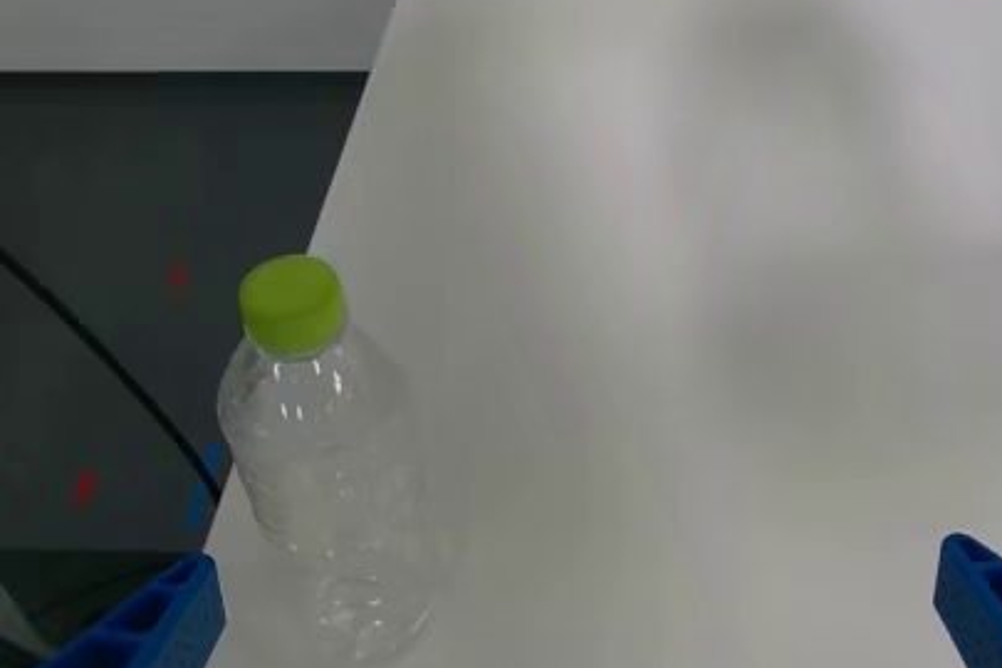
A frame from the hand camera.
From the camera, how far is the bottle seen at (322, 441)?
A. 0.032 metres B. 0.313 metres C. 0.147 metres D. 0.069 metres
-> B. 0.313 metres
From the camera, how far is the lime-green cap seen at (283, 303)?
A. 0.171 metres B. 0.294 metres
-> B. 0.294 metres
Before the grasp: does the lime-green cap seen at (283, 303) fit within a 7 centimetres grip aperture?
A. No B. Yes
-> B. Yes
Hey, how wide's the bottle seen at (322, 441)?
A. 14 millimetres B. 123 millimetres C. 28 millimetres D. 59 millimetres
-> D. 59 millimetres
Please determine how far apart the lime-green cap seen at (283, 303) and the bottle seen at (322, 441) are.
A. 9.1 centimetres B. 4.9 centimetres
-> B. 4.9 centimetres
